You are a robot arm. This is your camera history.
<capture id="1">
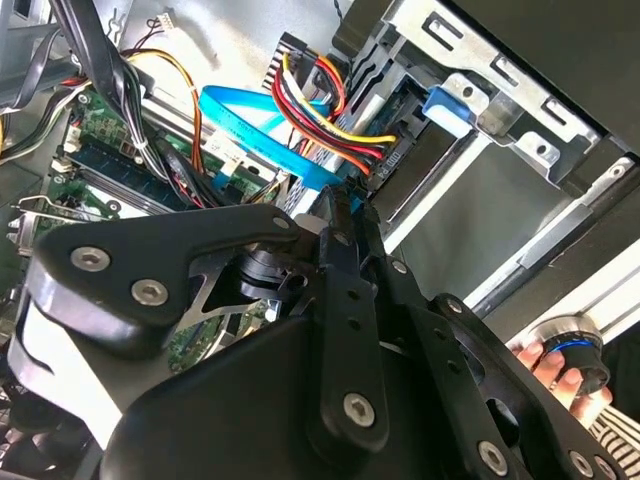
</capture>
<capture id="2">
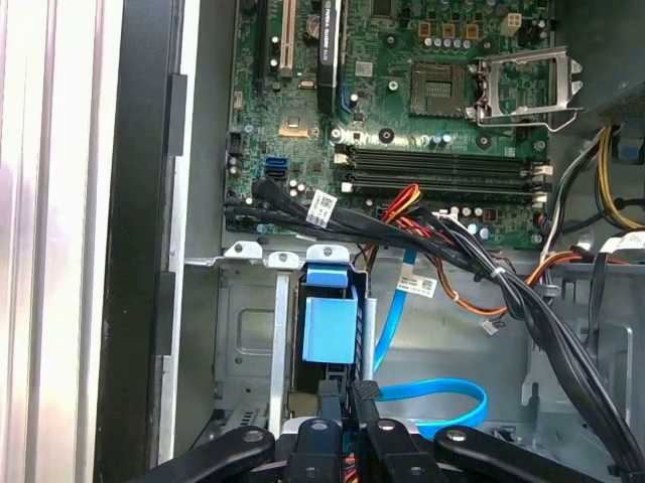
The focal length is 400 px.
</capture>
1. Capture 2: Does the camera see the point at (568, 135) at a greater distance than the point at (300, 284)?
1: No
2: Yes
2
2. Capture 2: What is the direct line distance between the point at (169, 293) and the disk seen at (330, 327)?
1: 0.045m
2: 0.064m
2
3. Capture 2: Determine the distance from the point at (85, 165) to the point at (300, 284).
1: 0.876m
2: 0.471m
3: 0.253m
3
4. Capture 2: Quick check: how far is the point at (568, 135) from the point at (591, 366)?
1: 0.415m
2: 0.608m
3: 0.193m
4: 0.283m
3
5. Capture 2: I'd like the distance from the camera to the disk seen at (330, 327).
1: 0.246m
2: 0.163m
2
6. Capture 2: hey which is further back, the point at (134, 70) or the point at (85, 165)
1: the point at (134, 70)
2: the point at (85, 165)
2
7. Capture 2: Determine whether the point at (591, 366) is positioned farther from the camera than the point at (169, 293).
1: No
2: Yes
2
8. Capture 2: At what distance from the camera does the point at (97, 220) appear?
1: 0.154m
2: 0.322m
2
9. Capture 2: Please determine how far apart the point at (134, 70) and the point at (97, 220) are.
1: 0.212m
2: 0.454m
1
